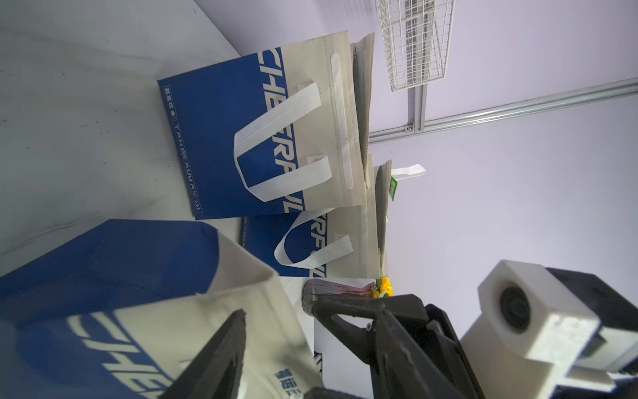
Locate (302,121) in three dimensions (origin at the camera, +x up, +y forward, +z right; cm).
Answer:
(8.9, 28.6, -1.4)

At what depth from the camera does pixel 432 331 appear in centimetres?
15.1

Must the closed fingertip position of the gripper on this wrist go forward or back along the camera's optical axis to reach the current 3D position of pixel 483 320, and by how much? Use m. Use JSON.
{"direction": "forward", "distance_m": 0.045}

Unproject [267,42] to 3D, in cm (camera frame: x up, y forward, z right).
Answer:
(32.2, 50.0, -10.2)

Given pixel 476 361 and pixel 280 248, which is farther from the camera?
pixel 280 248

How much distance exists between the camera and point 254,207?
321 millimetres

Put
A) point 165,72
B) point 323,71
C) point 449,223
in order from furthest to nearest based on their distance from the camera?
1. point 449,223
2. point 165,72
3. point 323,71

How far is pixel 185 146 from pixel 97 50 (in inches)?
5.14

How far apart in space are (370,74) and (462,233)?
0.619 meters

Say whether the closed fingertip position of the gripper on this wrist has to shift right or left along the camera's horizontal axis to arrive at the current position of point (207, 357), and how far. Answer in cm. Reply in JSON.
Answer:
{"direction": "left", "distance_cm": 3.3}

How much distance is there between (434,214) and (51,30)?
86.8 cm

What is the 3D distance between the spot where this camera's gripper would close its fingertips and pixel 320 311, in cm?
6.6

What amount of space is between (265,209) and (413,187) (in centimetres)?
62.6

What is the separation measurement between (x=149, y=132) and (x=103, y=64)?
3.17 inches

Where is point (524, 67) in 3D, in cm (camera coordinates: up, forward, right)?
(30.8, 57.0, 53.9)

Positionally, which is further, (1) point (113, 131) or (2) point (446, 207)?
(2) point (446, 207)

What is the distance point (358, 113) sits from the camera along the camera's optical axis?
0.308 m

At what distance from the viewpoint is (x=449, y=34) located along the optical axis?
0.294 metres

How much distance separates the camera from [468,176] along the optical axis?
72.5 centimetres

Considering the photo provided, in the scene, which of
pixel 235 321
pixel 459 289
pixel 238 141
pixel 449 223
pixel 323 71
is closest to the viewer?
pixel 235 321

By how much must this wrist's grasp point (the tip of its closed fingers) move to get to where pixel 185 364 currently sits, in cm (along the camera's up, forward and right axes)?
(-3.9, 3.2, -7.3)

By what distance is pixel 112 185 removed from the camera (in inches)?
10.43

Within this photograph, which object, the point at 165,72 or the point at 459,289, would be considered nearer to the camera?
the point at 165,72

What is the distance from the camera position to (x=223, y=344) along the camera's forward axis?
0.074m

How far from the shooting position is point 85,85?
0.817 ft

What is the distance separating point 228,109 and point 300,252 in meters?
0.234

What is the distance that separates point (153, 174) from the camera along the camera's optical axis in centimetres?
31.0
